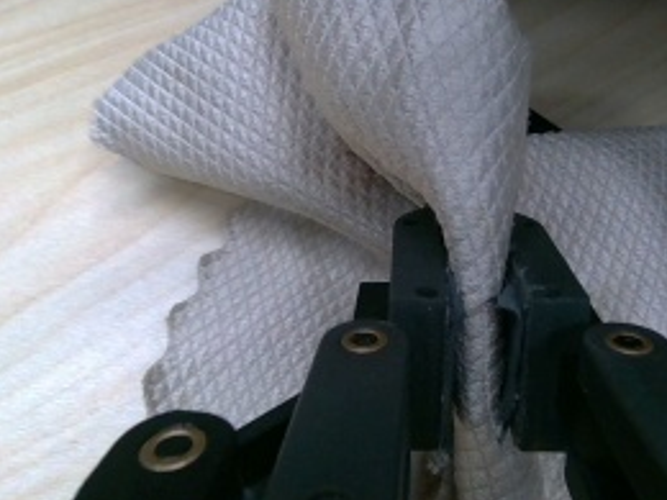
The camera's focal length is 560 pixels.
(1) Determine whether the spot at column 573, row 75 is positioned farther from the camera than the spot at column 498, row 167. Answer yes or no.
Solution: yes
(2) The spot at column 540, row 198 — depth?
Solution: 0.10 metres
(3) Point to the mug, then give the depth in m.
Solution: I don't see a mug.
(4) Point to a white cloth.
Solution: column 386, row 114
